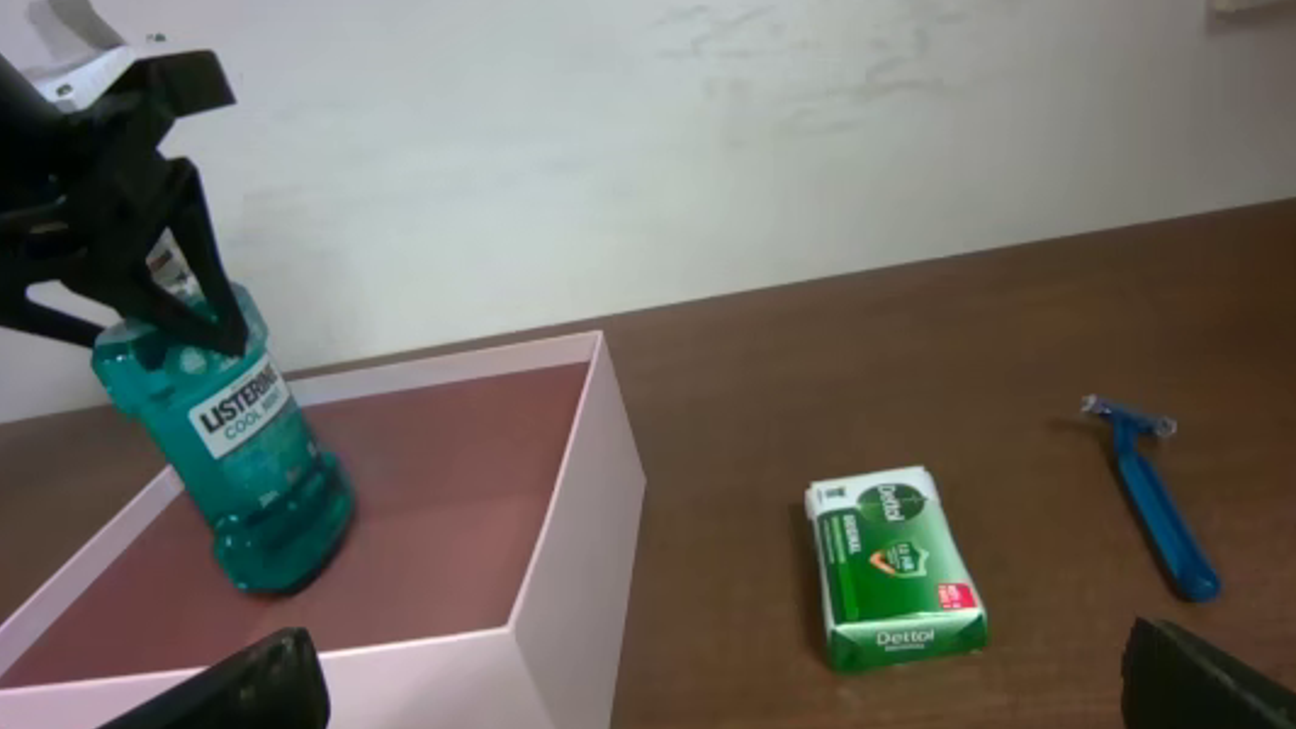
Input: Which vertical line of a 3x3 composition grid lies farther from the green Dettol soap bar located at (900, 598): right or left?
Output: Left.
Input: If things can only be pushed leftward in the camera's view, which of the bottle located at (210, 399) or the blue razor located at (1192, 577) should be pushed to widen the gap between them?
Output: The bottle.
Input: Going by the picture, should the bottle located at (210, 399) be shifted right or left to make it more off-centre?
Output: Left.
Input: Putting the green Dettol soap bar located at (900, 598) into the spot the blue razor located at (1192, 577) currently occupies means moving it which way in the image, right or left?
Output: Right.
